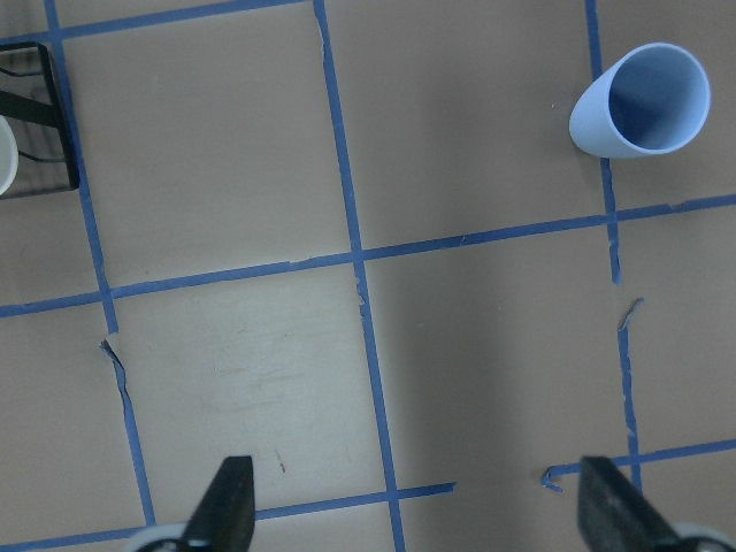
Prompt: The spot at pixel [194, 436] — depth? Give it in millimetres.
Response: ~514 mm

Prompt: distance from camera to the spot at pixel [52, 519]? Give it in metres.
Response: ~0.521 m

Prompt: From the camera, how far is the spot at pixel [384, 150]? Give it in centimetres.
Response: ~48.7 cm

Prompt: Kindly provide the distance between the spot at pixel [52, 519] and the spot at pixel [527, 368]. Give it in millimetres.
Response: ~486 mm

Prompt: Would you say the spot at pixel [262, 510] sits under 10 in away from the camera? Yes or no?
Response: no

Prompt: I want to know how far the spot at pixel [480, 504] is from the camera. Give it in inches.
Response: ~20.6 in

